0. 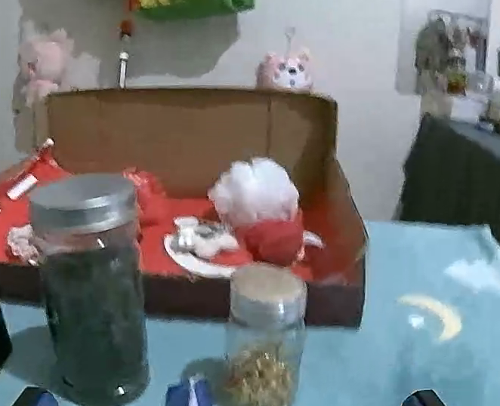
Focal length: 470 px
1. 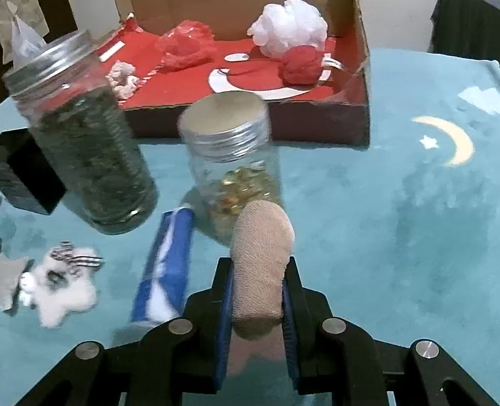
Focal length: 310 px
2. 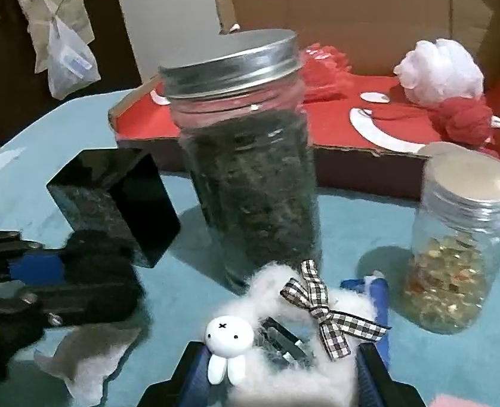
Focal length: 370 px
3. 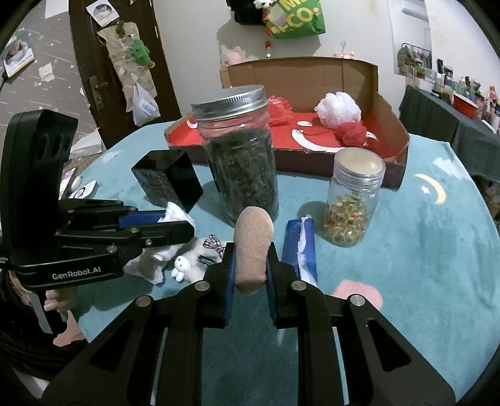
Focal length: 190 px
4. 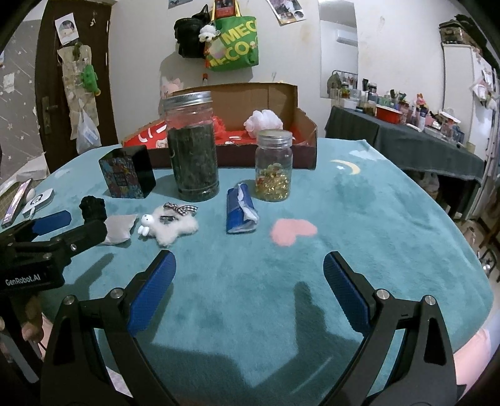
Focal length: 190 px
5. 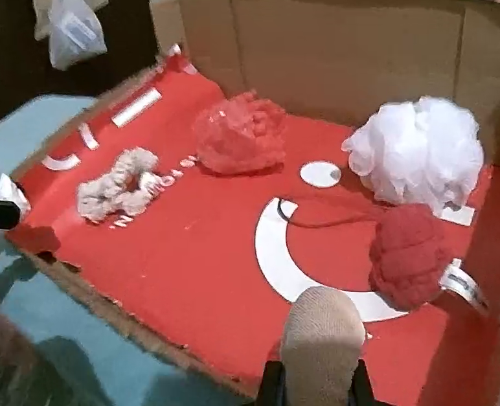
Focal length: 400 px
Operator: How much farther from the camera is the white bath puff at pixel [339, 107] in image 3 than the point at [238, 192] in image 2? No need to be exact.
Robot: 0.15 meters
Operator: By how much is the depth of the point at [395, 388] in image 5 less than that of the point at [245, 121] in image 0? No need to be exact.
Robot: 0.37 meters
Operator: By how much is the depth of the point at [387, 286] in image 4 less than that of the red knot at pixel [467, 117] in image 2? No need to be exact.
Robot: 0.14 meters
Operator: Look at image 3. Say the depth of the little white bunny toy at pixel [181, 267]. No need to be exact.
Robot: About 0.15 meters
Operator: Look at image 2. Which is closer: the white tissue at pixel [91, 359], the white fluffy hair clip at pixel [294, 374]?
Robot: The white fluffy hair clip
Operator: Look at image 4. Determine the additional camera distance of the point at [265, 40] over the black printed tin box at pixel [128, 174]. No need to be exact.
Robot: About 0.76 meters
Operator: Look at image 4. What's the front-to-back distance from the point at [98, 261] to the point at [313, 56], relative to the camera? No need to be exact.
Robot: About 0.86 meters
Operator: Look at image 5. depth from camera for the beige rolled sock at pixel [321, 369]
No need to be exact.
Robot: About 0.10 meters
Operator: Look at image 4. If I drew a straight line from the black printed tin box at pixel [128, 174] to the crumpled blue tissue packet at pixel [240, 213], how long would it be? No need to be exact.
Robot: About 0.16 meters
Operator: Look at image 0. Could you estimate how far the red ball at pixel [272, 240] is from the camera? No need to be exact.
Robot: About 0.41 meters
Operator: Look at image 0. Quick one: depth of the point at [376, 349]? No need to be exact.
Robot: About 0.31 meters
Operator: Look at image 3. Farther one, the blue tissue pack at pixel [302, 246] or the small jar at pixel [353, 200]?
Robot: The blue tissue pack
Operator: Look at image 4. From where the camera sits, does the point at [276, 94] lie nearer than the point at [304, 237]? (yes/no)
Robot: No
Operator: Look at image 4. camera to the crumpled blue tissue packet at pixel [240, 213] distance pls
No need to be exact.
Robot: About 0.18 meters
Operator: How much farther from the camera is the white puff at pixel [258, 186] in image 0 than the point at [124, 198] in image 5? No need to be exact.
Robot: 0.17 meters
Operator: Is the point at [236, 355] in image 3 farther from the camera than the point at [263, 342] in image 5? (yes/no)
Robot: No
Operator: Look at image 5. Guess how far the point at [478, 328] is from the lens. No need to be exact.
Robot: About 0.17 meters
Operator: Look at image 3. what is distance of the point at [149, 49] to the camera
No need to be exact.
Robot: About 1.05 meters
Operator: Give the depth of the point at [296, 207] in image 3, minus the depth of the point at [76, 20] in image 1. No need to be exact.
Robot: -1.10 meters
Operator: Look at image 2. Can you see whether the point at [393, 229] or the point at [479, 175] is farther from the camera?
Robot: The point at [393, 229]
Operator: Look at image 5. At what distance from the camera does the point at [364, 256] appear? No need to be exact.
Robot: About 0.24 meters
